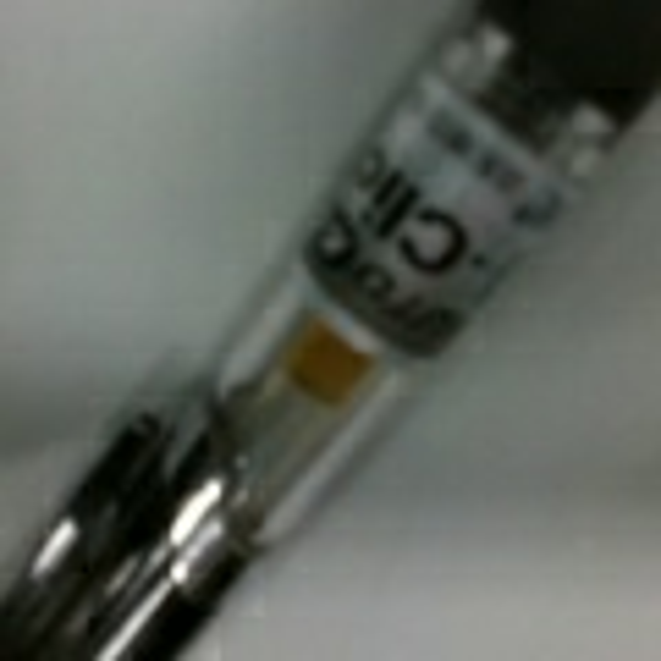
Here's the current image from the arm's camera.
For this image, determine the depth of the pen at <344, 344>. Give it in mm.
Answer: 54 millimeters
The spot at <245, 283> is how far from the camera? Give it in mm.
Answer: 63 millimeters
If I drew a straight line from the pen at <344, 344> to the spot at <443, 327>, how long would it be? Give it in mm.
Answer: 7 millimeters
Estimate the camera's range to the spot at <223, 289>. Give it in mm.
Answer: 64 millimeters
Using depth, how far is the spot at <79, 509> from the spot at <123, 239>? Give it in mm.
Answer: 21 millimeters
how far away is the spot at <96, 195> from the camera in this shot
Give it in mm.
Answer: 61 millimeters
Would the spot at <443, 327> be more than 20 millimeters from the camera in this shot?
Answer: yep
